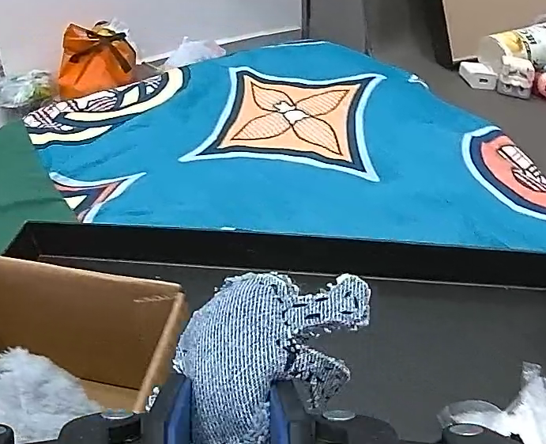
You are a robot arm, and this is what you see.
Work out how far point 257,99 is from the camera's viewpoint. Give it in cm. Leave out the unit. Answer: 57.8
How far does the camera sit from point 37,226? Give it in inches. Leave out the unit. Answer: 15.7
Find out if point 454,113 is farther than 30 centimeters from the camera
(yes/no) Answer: Yes.
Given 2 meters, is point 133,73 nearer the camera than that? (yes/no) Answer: Yes.
